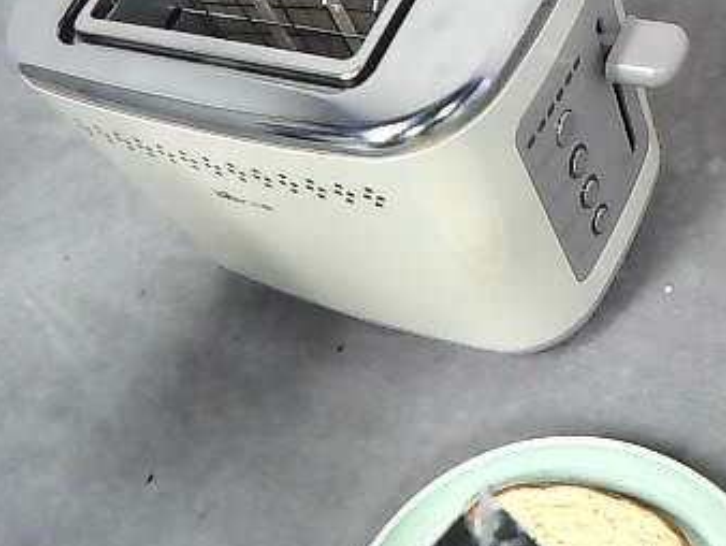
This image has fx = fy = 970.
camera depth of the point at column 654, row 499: 39.4 cm
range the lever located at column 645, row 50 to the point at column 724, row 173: 13.2 cm
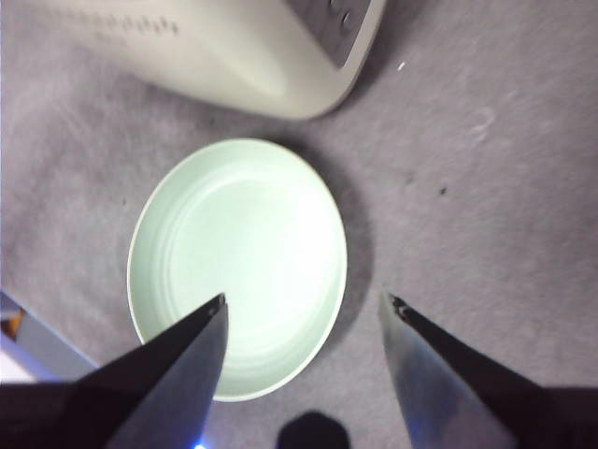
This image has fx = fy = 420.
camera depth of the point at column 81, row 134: 46.7 cm
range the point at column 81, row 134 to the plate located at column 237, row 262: 26.0 cm
